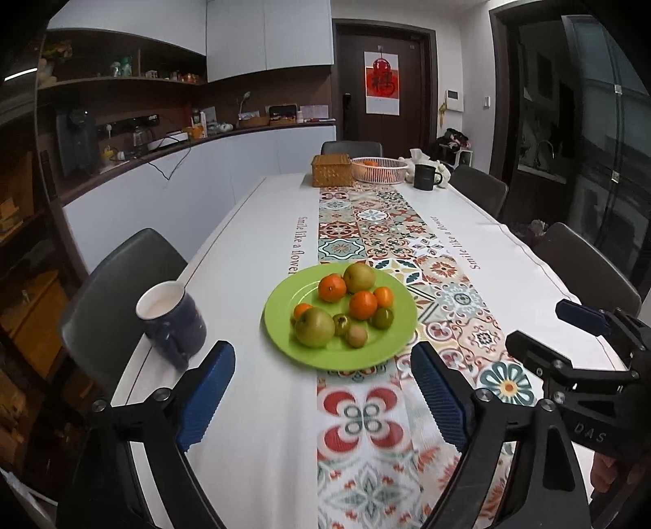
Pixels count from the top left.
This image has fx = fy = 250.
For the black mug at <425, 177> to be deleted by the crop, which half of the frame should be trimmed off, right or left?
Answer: right
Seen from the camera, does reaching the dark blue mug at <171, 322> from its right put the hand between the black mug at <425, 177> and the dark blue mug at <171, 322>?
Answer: yes
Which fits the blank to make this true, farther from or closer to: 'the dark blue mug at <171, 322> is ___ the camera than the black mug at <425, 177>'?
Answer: closer to
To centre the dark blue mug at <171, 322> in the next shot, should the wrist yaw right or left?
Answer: left
